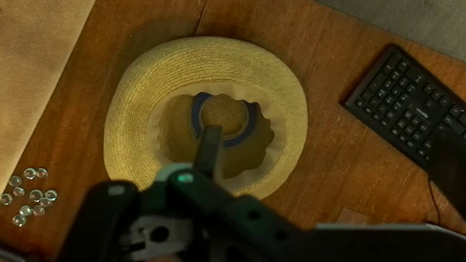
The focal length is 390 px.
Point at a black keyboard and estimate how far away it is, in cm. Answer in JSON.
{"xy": [399, 101], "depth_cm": 66.6}
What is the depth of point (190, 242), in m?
0.117
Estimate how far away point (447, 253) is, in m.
0.088
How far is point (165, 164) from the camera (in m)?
0.615
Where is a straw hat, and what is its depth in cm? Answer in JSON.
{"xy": [205, 81], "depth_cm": 55.5}
